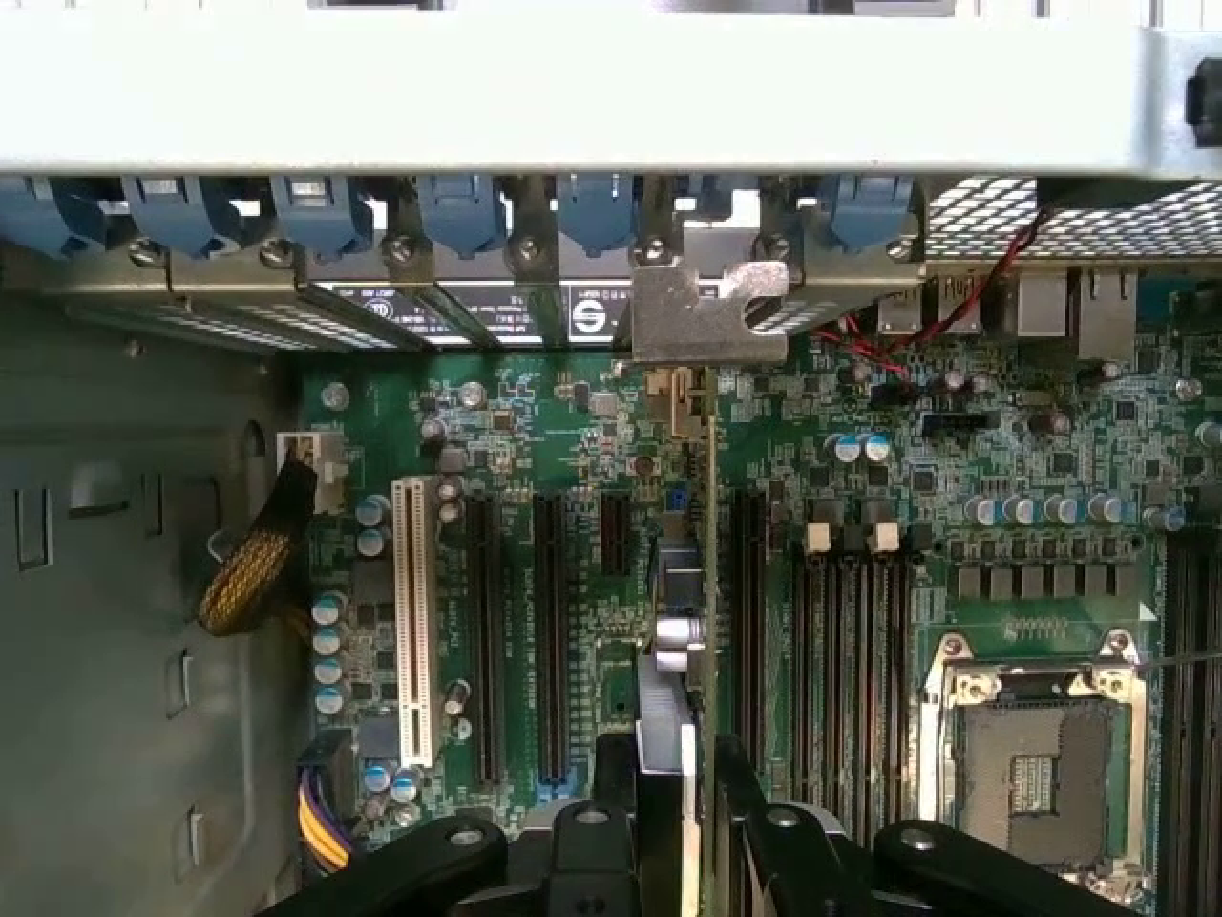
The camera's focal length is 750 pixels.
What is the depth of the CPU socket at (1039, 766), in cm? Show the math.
Physical size ≈ 7.7 cm
Endpoints: (919, 766), (1144, 766)
Size in the image = 1144 - 919 = 225 px
Distance = focal length · physical size / size in the image = 750 · 7.7 / 225 = 25.7 cm
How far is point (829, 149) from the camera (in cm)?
8.1
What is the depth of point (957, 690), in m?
0.236
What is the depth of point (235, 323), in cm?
15.6
